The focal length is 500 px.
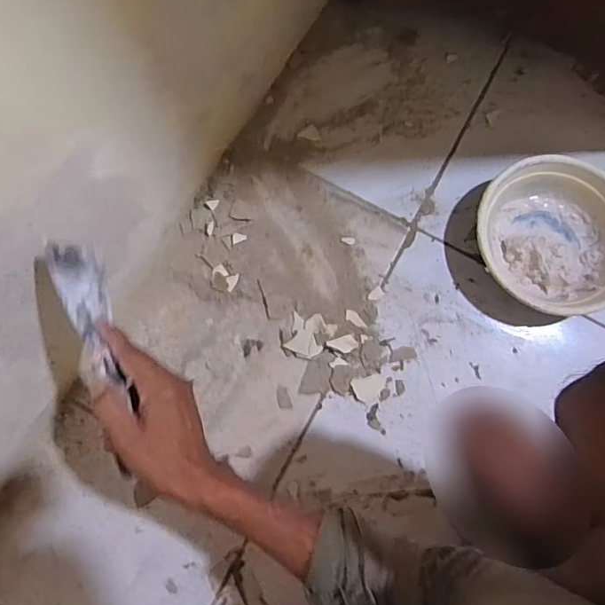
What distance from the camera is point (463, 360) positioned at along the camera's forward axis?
62.4cm

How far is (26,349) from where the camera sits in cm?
51.0

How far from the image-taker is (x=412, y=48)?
695mm

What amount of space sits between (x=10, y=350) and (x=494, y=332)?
0.531 meters

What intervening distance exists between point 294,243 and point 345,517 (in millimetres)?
351

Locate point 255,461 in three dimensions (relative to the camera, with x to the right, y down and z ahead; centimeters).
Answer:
(-5.3, 18.7, 61.8)

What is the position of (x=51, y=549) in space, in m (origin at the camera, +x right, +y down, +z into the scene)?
(-0.285, 0.280, 0.629)

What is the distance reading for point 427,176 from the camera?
66.1 centimetres

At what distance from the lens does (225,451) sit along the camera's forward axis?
625mm

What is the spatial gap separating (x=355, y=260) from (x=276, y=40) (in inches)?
12.31

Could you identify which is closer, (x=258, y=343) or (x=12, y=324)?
(x=12, y=324)

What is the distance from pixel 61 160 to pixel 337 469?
44.4 centimetres

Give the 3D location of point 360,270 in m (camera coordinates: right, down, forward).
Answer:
(0.078, -0.044, 0.648)

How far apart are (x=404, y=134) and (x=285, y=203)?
19.5cm

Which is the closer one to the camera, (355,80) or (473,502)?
(473,502)

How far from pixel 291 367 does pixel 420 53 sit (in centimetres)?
49.5

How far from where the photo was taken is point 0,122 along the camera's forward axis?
1.112 feet

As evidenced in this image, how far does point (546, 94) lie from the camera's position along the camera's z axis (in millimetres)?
683

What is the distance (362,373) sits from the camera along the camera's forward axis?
62.6 centimetres

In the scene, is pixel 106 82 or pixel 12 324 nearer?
pixel 106 82

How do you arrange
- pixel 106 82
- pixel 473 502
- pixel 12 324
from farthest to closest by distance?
pixel 473 502, pixel 12 324, pixel 106 82

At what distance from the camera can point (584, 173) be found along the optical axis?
1.939 ft

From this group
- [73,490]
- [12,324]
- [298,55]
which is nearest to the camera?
[12,324]
